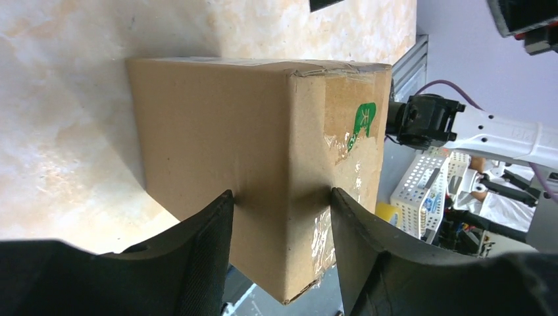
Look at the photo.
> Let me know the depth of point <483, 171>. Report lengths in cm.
I'd say 131.6 centimetres.
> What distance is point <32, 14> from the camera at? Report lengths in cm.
Somewhere near 17.7 centimetres.
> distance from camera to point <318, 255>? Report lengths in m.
Approximately 0.151 metres.
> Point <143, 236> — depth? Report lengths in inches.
Around 10.7 inches.
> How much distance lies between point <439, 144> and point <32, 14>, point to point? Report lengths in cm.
Roughly 47.0 centimetres in a straight line.
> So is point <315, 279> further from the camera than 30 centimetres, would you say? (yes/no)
no
